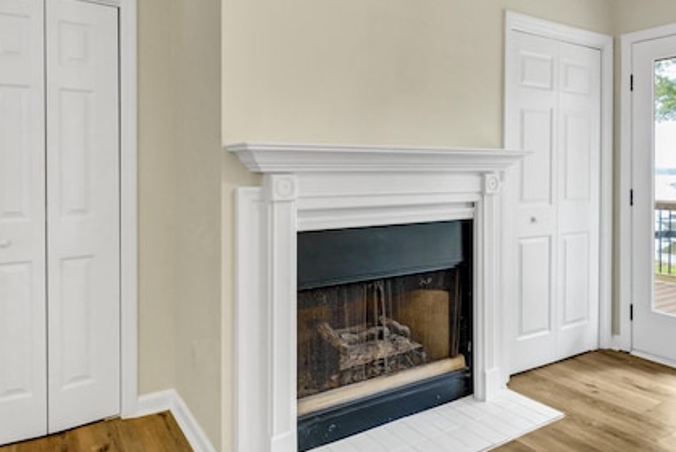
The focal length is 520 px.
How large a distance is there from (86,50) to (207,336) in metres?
1.49

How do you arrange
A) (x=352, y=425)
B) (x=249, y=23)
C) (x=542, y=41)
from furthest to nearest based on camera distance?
1. (x=542, y=41)
2. (x=352, y=425)
3. (x=249, y=23)

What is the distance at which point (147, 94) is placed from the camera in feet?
8.65

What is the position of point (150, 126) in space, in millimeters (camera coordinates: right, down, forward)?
(-952, -513, 2659)

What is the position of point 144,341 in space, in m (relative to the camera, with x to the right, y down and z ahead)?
(-0.98, 0.58, 2.75)

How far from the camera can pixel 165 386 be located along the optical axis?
2823 millimetres

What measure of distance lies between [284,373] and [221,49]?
4.39 feet

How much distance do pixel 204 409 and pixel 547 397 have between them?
1802 mm

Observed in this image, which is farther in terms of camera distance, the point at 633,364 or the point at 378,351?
the point at 633,364

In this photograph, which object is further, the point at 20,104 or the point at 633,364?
the point at 633,364

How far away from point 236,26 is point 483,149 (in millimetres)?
1333

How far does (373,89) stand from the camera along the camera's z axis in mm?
2390

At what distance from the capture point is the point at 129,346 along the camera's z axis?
2704mm

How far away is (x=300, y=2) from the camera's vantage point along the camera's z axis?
2169mm

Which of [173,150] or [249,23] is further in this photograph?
[173,150]

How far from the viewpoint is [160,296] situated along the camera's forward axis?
276 centimetres

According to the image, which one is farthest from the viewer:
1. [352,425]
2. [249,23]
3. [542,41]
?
[542,41]

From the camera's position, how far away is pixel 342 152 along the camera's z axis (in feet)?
6.87

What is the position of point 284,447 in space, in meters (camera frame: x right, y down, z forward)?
(-0.21, 0.90, 2.20)

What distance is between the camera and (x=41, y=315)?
253 cm

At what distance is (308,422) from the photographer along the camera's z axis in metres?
2.34

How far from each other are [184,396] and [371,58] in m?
1.86

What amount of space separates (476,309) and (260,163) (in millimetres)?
1479
